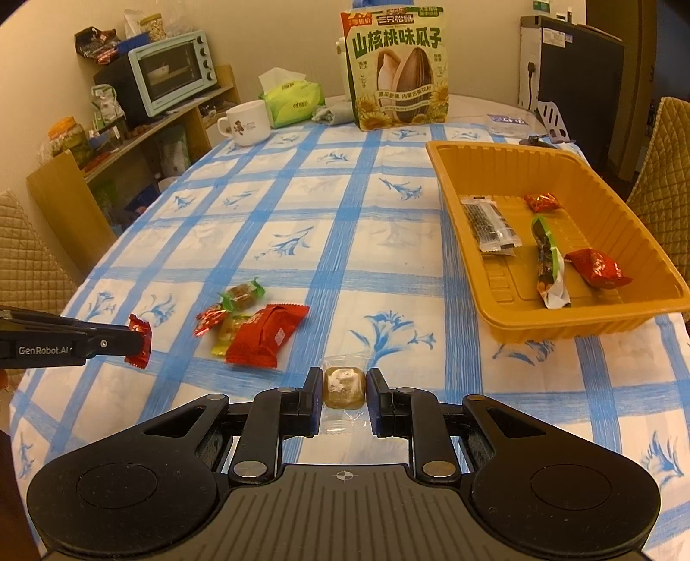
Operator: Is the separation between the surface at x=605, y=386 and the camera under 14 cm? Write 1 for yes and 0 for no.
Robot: 0
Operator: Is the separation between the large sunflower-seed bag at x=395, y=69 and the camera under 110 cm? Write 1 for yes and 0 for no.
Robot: 1
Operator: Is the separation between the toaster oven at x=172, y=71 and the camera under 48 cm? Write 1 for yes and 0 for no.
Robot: 0
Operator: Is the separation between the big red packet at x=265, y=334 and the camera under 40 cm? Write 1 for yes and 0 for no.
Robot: 1
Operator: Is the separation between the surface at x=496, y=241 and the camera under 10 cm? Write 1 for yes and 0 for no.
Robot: 0
